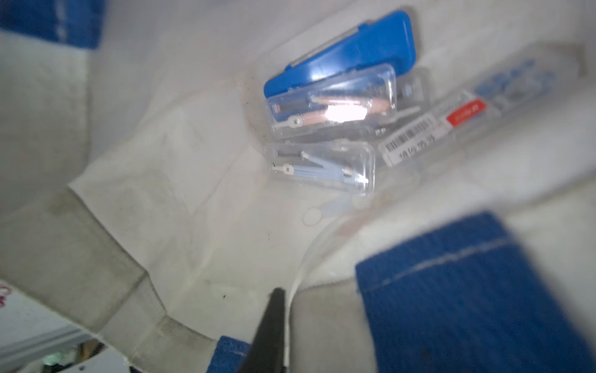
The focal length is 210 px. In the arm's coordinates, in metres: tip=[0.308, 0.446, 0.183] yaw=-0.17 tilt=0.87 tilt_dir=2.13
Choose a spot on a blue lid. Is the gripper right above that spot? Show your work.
Blue lid: at (354, 59)
Spot straight below the gripper: (296, 302)
Offset right in the picture ≈ -0.003 m
Offset up in the picture ≈ 0.165 m
Picture right, in the arm's axes = (cos(yaw), sin(yaw)) = (cos(-0.17), sin(-0.17)) = (0.986, -0.169)
Picture up, in the arm's axes = (-sin(yaw), cos(yaw)) = (0.169, 0.986)
Move = offset right × picture right + offset up × picture up = -0.003 × (0.986, -0.169) + 0.165 × (0.169, 0.986) = (0.025, 0.163) m
New position = tip + move = (0.308, 0.446) + (0.025, 0.163) = (0.333, 0.609) m
Length of the move = √(0.025² + 0.163²) = 0.165 m
Lined up (within 0.02 m)? 0.165 ≥ 0.02, so no
